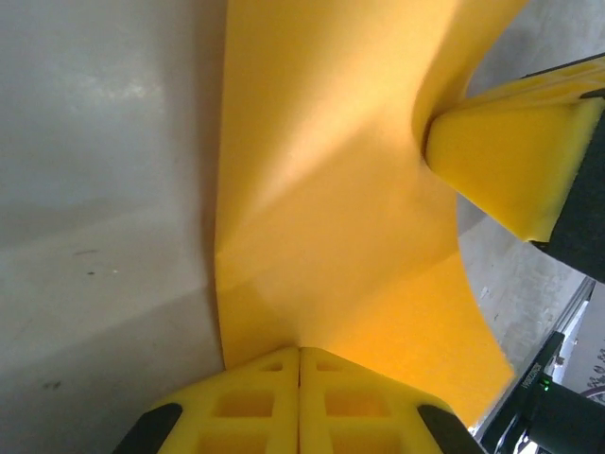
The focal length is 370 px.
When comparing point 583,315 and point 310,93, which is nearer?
point 310,93

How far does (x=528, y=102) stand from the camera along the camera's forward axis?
0.087 meters

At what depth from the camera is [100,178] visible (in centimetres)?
5.2

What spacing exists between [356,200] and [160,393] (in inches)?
2.39

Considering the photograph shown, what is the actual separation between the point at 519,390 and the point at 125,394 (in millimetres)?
393

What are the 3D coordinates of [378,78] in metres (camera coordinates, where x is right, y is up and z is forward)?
(0.019, 0.034, 0.084)

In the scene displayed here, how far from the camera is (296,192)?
0.253ft

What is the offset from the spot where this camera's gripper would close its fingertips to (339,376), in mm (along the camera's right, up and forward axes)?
(8, 5, -19)

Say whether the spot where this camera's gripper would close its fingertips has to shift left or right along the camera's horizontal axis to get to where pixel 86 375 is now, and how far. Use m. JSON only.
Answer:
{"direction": "left", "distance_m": 0.034}

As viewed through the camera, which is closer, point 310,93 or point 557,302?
point 310,93

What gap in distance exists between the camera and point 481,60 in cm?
11.8

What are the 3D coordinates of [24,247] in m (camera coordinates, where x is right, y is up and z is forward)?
(-0.035, -0.002, 0.048)

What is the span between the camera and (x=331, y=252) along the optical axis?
92mm

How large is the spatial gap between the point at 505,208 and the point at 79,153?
0.092 metres

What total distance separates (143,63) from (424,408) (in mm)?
70

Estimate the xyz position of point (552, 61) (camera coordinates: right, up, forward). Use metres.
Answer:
(0.115, 0.076, 0.165)

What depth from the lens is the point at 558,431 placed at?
334 mm

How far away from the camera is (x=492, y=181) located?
0.305 ft

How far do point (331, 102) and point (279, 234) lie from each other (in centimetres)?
2.9

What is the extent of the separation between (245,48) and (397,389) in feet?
0.218

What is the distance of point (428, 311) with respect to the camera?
13.7cm

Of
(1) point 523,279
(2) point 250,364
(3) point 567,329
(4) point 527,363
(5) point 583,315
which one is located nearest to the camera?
(2) point 250,364

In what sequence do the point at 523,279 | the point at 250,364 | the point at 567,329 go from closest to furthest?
1. the point at 250,364
2. the point at 523,279
3. the point at 567,329

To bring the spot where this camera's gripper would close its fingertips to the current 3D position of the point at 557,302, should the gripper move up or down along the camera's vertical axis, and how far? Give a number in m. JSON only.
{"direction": "down", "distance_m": 0.038}

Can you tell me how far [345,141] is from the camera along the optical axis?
0.083 metres

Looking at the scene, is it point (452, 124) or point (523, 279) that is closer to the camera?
point (452, 124)

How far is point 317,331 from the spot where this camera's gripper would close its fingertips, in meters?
0.010
